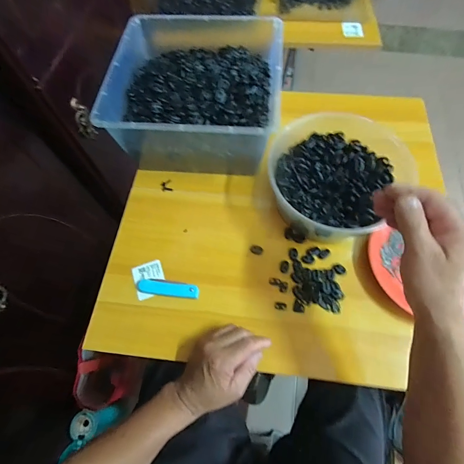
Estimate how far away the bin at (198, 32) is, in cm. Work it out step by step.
Edges: (90, 111), (280, 110)
Actual size across the line of sight ≈ 37.0 cm
Size in the image = √((280 - 90)² + (111 - 110)²) = 190 px
Focal length ≈ 290 px
Distance from the camera = focal length × actual size / size in the image = 290 × 37.0 / 190 = 56.5 cm
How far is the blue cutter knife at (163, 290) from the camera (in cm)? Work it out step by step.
Edges: (136, 285), (199, 292)
Actual size across the line of sight ≈ 10.4 cm
Size in the image = √((199 - 136)² + (292 - 285)²) = 63 px
Distance from the camera = focal length × actual size / size in the image = 290 × 10.4 / 63 = 47.9 cm
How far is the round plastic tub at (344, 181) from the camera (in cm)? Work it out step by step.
Edges: (268, 175), (417, 175)
Actual size across the line of sight ≈ 25.9 cm
Size in the image = 417 - 268 = 149 px
Distance from the camera = focal length × actual size / size in the image = 290 × 25.9 / 149 = 50.4 cm
